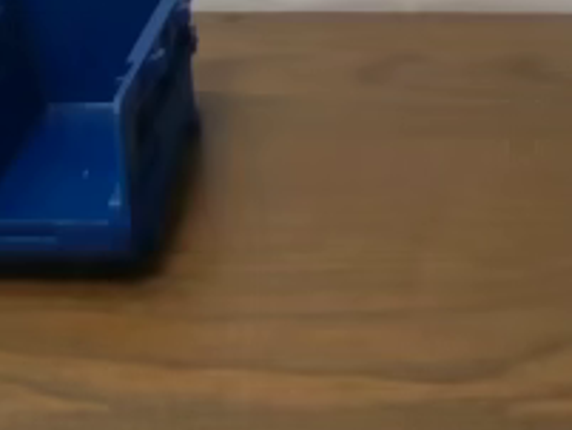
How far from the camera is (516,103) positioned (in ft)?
1.738

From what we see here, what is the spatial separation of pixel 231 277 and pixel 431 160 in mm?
135

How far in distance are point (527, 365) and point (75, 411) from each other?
6.62 inches

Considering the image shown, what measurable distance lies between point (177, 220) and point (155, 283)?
1.92 inches

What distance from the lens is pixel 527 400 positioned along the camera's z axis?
34.3 centimetres

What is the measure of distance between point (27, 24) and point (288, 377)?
26.9 cm

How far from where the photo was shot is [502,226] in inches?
17.03

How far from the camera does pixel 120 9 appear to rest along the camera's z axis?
508 mm

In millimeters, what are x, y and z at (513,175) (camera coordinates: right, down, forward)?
(117, -21, 467)

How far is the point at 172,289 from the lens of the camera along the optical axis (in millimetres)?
406

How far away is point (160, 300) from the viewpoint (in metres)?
0.399

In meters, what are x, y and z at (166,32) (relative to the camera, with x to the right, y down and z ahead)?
(-0.054, -0.085, 0.435)

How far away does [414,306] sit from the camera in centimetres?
39.0

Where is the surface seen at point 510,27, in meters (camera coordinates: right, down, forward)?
(0.156, -0.129, 0.621)

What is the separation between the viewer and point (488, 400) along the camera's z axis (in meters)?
0.344

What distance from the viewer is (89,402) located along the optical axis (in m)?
0.352
